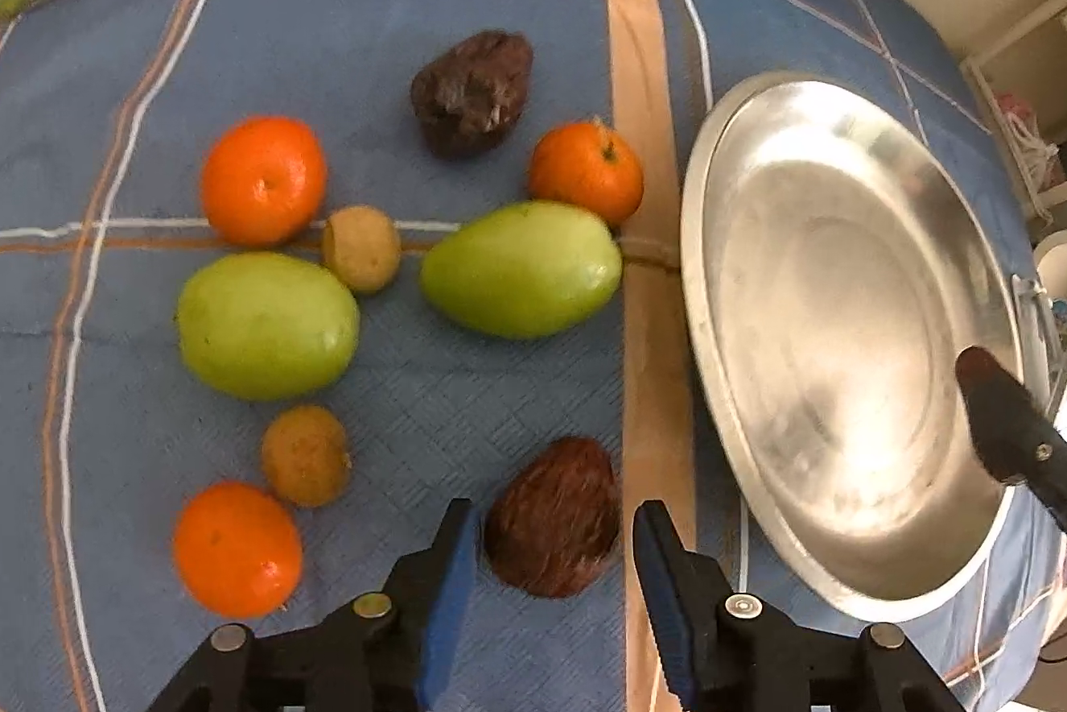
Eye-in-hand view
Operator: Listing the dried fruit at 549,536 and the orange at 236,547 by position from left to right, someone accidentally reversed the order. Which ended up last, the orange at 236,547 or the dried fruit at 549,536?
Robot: the orange
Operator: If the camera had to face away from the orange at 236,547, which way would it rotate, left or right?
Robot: right
